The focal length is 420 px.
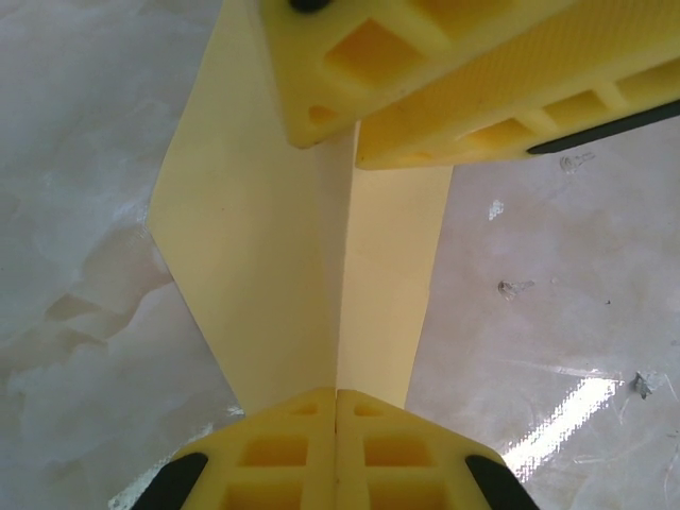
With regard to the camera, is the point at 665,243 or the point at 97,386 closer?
the point at 97,386

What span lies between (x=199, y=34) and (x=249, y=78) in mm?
26

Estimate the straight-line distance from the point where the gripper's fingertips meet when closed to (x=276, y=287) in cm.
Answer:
4.7

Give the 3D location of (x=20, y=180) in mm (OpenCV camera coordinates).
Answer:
(-102, -26, 135)

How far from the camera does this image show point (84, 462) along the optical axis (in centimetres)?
12.1

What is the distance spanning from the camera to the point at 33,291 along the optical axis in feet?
0.423

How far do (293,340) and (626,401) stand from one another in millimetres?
110

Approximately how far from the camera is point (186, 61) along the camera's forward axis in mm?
147

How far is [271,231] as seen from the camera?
0.132 meters

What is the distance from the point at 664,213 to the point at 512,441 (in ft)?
0.323

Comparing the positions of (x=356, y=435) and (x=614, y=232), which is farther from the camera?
(x=614, y=232)

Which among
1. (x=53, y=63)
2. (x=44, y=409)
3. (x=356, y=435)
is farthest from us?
(x=53, y=63)

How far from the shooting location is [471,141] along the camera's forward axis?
0.231ft

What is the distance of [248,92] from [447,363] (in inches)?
4.45

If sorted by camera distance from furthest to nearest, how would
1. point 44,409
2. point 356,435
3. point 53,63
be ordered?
point 53,63, point 44,409, point 356,435

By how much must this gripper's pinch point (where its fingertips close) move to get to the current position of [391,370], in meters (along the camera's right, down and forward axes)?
(0.017, 0.001, 0.037)

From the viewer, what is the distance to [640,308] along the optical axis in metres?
0.141

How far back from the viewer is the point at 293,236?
13.2 cm

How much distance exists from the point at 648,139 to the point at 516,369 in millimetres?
101

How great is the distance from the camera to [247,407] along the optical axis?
0.126 m

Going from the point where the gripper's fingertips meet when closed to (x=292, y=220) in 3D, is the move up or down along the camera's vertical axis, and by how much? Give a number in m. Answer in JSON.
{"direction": "up", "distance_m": 0.046}

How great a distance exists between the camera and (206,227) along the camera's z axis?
0.134m

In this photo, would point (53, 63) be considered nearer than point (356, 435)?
No

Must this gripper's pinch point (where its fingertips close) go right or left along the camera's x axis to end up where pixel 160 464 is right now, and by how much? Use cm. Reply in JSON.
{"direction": "left", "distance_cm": 5.2}

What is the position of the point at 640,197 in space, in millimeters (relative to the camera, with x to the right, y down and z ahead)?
(111, -22, 149)

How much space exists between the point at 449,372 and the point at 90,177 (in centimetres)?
13.3

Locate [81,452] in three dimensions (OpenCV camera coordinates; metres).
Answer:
(-0.074, 0.057, 0.122)
